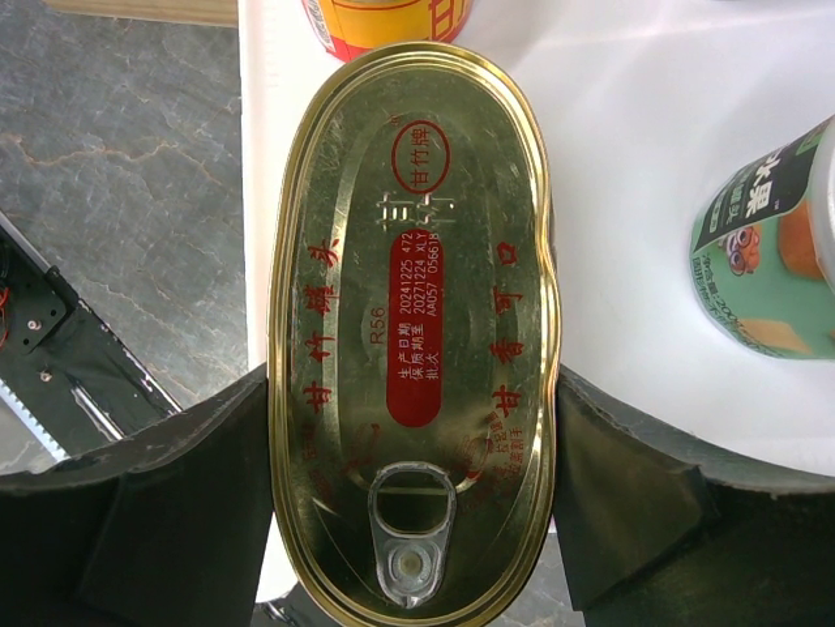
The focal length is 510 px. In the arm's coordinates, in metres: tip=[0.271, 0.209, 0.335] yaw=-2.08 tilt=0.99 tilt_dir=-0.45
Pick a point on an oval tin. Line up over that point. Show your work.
Oval tin: pixel (415, 312)
Where the gripper would land: (411, 372)
Offset right in the image ~ 0.003 m
Offset up in the image ~ 0.014 m
Image right, in the arm's axes = (cos(yaw), sin(yaw)) = (cos(-2.08), sin(-2.08)) = (-0.487, -0.873)
Image up, in the arm's axes = (-sin(yaw), cos(yaw)) = (0.873, -0.487)
Move = offset right * image right + offset up * image up = 0.003 * (-0.487, -0.873) + 0.014 * (0.873, -0.487) = (0.011, -0.009) m
New position = tip + move = (0.271, 0.209) + (0.011, -0.009) = (0.282, 0.200) m
Distance to move = sqrt(0.011**2 + (-0.009)**2) = 0.014 m
Already lined up (within 0.02 m)? 0.014 < 0.02, so yes
